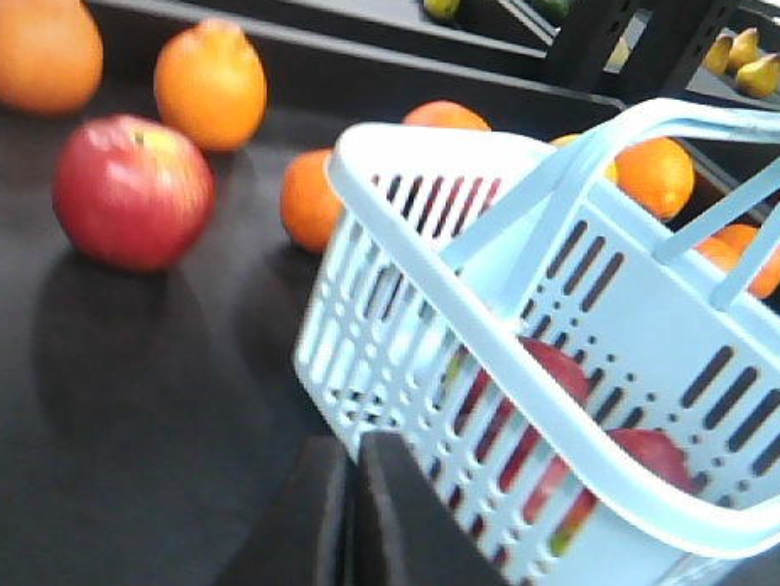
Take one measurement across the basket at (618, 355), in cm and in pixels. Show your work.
Physical size ~ 24.5 cm
Endpoints: (329, 424), (779, 318)
Size in pixels = sqrt((779 - 329)**2 + (424 - 318)**2) = 462 px
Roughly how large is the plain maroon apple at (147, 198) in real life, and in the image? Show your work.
Physical size ~ 9.3 cm
Endpoints: (55, 168), (208, 218)
Size in pixels = sqrt((208 - 55)**2 + (218 - 168)**2) = 161 px
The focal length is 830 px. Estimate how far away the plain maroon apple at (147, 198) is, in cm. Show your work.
Distance from the camera = focal length * physical size / size in pixels = 830 * 9.3 / 161 = 47.9 cm
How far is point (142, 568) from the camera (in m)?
0.372
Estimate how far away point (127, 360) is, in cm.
47.0
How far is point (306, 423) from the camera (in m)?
0.480
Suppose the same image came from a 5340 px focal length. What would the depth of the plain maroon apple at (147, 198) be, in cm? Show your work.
Distance from the camera = focal length * physical size / size in pixels = 5340 * 9.3 / 161 = 308.5 cm
